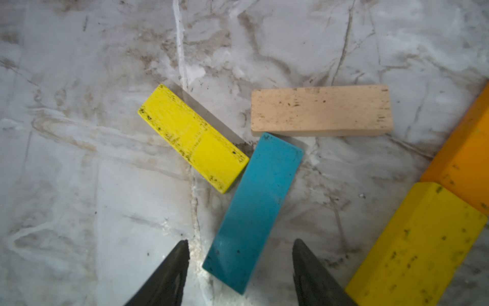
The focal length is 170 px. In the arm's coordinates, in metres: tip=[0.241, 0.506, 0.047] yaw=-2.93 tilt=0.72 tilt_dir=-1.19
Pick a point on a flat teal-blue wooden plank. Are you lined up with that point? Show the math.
Flat teal-blue wooden plank: pixel (255, 201)
Going straight down, the gripper lands at: (244, 245)
Offset right in the image: about 0.007 m
Offset up in the image: about 0.024 m
Image right, in the arm's axes = (cos(yaw), sin(yaw)) = (cos(-2.93), sin(-2.93)) = (-0.978, -0.210)
Image up, in the arm's axes = (-sin(yaw), cos(yaw)) = (0.210, -0.978)
Move = offset right * image right + offset up * image up = 0.007 * (-0.978, -0.210) + 0.024 * (0.210, -0.978) = (-0.002, -0.025) m
Goal = tip + move = (0.241, 0.506) + (-0.002, -0.025) = (0.239, 0.481) m
Length of the move = sqrt((-0.002)^2 + (-0.025)^2) = 0.025 m
Lined up (within 0.02 m)? 0.025 >= 0.02, so no
